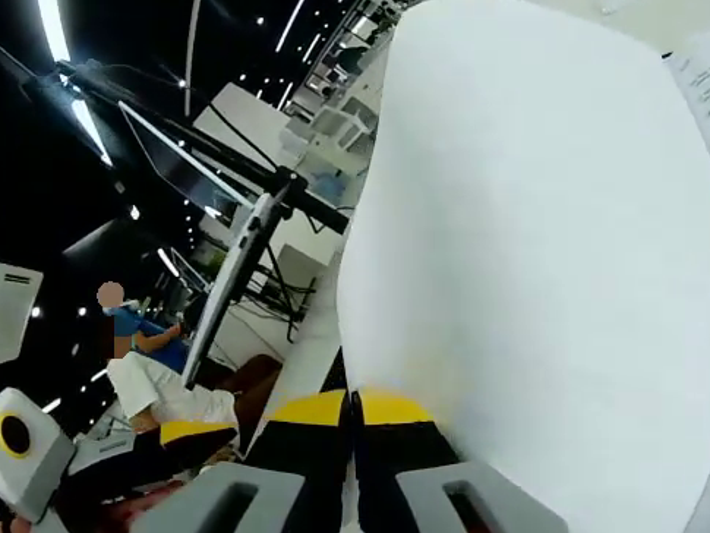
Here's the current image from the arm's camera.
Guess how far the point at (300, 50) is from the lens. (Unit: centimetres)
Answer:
447.1
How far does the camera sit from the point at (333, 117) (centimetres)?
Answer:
288.3
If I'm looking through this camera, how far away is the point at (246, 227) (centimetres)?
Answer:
34.6
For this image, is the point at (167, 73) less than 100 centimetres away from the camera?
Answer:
No
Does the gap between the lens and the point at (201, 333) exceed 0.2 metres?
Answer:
Yes
